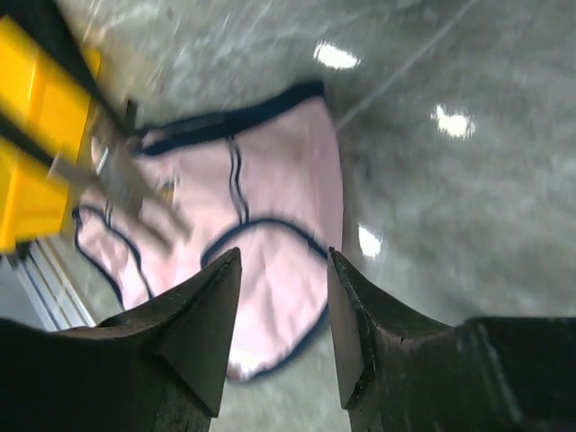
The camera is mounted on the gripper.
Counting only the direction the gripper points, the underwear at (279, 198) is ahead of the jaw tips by 0.085 m.
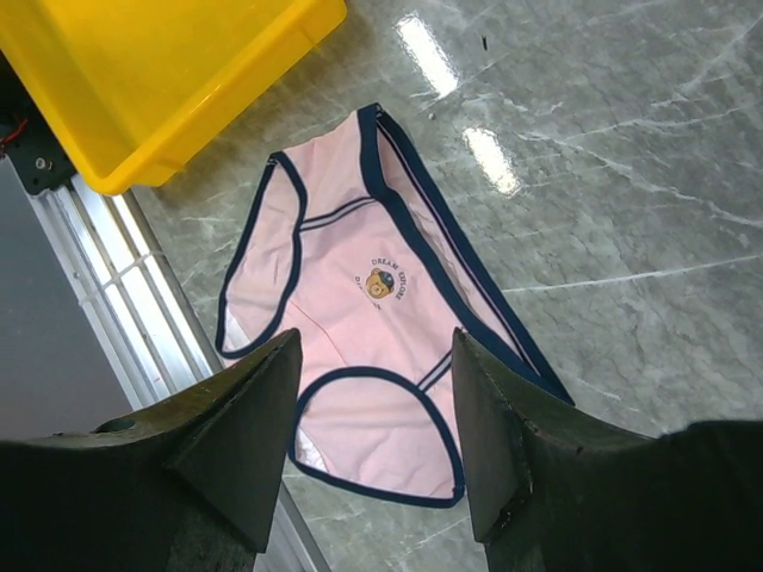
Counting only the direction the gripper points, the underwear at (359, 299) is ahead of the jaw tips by 0.142 m.
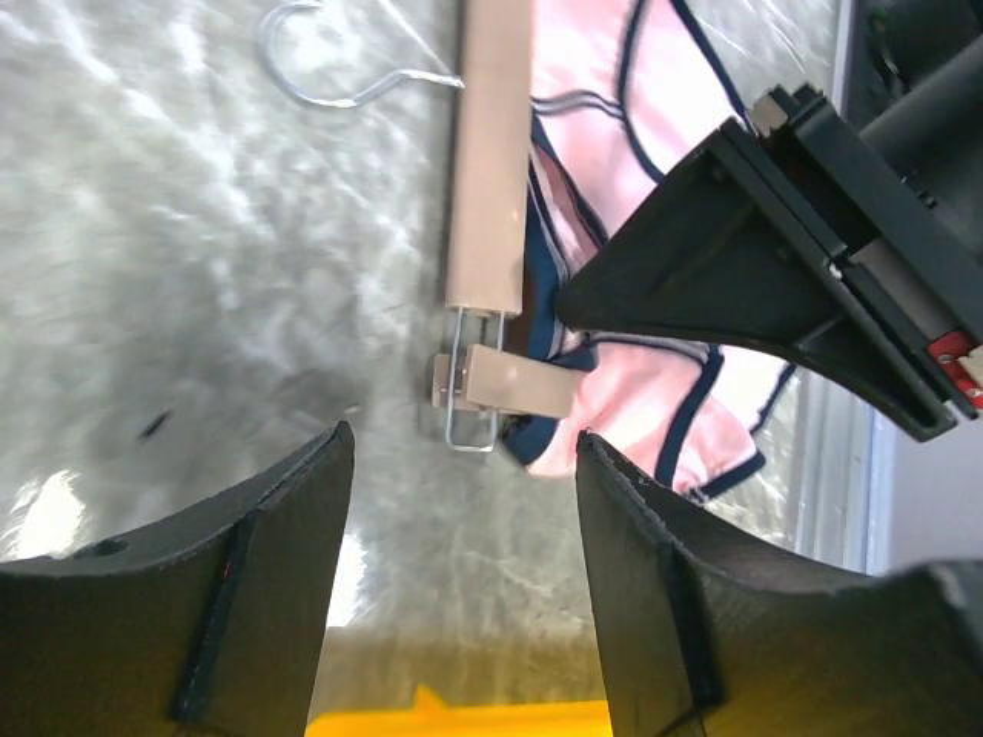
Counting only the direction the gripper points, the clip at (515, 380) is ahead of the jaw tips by 0.061 m.
